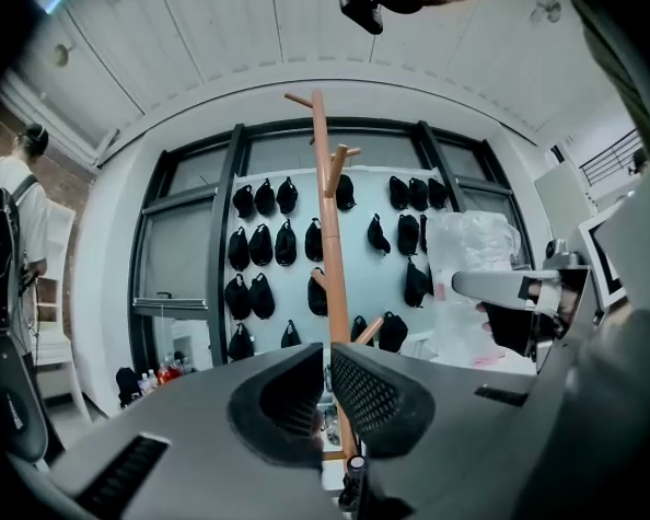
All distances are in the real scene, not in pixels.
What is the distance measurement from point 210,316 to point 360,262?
0.948m

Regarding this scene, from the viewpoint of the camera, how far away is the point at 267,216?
41.29 inches

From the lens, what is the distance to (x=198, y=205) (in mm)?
1037

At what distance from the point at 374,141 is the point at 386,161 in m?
0.247

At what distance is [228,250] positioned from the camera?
3.137 feet

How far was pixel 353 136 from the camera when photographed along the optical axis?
4.110 feet

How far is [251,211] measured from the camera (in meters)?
1.035

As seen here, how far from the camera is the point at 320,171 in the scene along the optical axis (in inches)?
12.08

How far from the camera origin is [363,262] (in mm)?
986

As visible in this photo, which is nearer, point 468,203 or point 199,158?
point 468,203

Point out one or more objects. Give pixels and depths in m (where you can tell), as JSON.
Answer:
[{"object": "small dark cylinder", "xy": [353, 477]}, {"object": "rack", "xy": [333, 266], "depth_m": 0.268}]

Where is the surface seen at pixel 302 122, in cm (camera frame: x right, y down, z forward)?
(-19.8, -117.2, 115.8)

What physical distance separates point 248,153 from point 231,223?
2.333 ft

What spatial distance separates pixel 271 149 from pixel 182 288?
1292 mm

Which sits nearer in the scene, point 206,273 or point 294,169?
point 206,273

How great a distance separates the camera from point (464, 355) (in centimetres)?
34.8

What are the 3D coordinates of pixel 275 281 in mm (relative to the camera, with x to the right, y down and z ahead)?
(-301, 132, 973)

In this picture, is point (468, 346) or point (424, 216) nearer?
point (468, 346)
